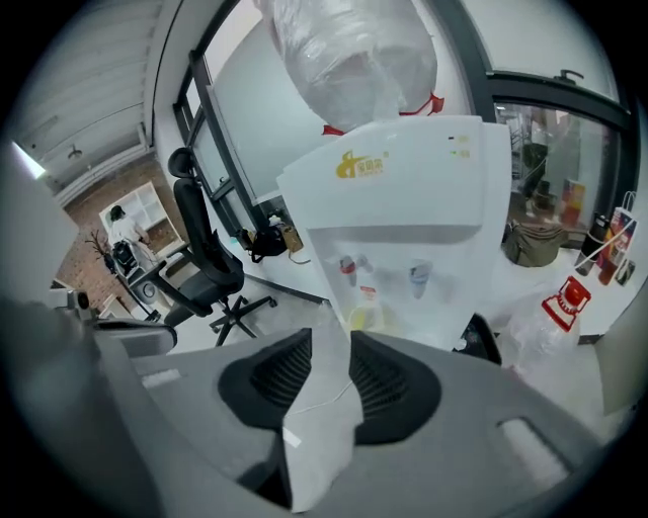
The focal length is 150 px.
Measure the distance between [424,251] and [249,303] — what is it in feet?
4.99

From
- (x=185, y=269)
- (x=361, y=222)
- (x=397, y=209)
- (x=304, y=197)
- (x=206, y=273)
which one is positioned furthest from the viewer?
(x=185, y=269)

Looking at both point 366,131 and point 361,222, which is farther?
point 361,222

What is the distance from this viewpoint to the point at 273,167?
1.02m

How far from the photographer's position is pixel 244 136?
959 mm

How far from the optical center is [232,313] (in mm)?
1003

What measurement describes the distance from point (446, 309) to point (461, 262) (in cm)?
10.6

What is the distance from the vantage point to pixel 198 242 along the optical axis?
652 millimetres

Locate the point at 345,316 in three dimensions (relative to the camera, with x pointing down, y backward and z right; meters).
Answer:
(0.158, -0.392, 0.049)

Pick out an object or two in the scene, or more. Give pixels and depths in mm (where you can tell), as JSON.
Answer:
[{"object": "flat white sachet", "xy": [319, 425]}, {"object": "dispenser", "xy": [404, 202], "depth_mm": 149}]

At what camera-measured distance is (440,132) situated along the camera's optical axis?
0.301ft

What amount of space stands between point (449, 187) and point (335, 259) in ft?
0.74

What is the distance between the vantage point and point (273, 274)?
125.7cm

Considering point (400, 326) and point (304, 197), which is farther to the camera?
point (400, 326)

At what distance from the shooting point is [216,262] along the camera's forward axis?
2.522ft

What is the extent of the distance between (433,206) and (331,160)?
0.12 m

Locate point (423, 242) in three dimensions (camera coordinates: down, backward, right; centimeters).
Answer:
(-2.1, -19.5, 13.6)

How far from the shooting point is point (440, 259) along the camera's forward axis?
0.632ft
